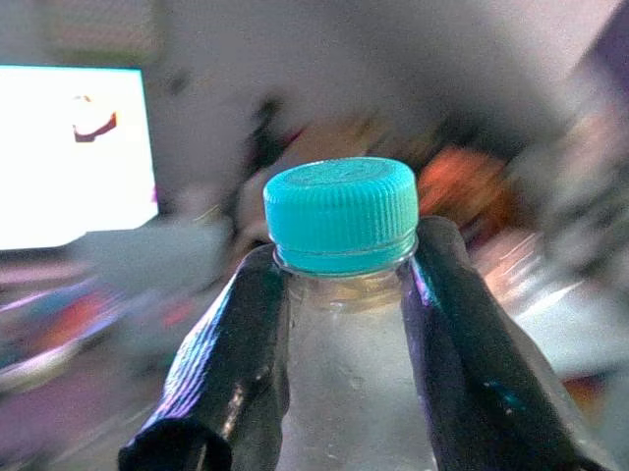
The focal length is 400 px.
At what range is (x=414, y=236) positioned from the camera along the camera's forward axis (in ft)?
0.266

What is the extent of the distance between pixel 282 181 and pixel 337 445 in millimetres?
65

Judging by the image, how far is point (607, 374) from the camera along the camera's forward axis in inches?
32.88

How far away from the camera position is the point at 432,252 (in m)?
0.080

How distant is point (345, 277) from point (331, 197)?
0.66 inches

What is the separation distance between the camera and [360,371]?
0.092m

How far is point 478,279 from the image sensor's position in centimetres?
7.1

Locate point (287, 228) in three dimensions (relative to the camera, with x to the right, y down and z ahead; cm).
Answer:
(-0.5, 0.0, 7.6)

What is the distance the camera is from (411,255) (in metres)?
0.081

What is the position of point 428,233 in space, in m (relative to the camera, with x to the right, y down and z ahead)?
(0.025, 0.001, 0.088)

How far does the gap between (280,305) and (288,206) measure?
0.019 m

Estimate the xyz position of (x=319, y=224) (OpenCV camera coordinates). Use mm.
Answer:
(1, -1, 73)

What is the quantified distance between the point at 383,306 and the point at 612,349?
3.224ft

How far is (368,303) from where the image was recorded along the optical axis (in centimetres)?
8.6

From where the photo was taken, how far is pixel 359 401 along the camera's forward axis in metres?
0.094

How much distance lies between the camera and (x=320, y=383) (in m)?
0.095
